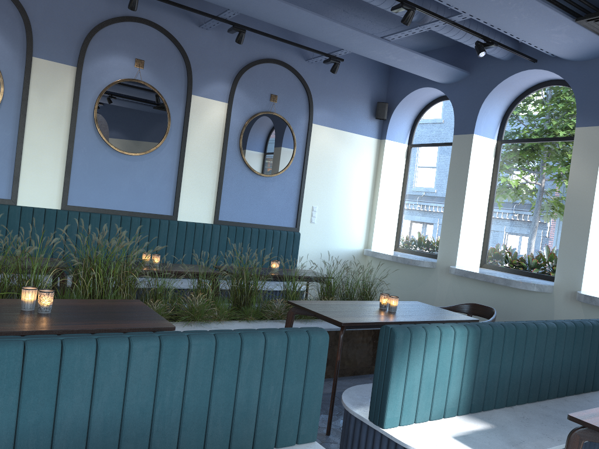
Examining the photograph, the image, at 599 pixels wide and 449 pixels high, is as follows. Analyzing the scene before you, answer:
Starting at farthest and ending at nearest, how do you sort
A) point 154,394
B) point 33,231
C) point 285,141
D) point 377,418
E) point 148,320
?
point 285,141 > point 33,231 > point 148,320 > point 377,418 > point 154,394

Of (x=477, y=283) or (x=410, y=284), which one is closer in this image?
(x=477, y=283)

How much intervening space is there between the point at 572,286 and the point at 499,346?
2.86 m

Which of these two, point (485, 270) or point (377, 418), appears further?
point (485, 270)

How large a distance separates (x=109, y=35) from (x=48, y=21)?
600mm

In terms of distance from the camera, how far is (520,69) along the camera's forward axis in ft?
19.8

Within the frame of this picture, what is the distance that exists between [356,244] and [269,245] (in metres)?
1.58

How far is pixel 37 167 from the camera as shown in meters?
5.41

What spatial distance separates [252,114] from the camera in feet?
22.0

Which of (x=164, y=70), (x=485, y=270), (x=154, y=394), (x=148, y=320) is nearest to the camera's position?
(x=154, y=394)

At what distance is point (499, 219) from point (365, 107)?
8.34ft

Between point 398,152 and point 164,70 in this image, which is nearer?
point 164,70

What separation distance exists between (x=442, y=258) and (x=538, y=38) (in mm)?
2879

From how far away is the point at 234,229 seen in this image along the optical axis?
6.65 m

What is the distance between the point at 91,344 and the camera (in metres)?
1.75

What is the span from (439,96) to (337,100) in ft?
5.05

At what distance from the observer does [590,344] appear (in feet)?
11.7

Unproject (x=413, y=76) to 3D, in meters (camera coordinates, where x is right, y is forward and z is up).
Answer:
(1.64, 7.50, 2.14)

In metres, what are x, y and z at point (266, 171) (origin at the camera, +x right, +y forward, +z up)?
(-0.44, 6.89, 0.71)

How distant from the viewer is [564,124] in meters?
6.07

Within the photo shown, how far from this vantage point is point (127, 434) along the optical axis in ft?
6.01

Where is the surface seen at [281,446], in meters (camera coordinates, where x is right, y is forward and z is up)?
(-0.08, 2.21, -0.95)

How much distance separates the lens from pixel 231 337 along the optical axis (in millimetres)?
2040
